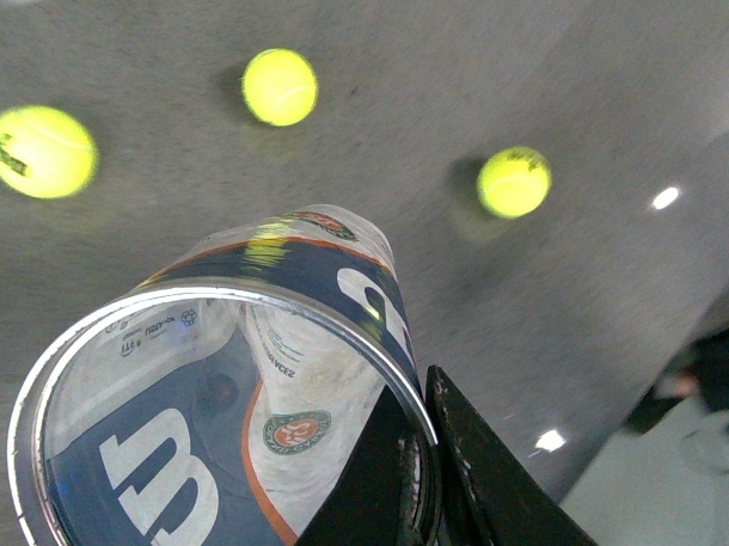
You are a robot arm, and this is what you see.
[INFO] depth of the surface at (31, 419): 83 mm.
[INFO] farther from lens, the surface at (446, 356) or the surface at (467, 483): The surface at (446, 356).
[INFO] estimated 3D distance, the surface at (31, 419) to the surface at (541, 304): 463 mm.
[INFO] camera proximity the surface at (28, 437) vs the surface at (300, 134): The surface at (28, 437).
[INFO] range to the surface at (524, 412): 437 mm.
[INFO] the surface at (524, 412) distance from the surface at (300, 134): 338 mm.
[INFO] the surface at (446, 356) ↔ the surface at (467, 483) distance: 376 mm.
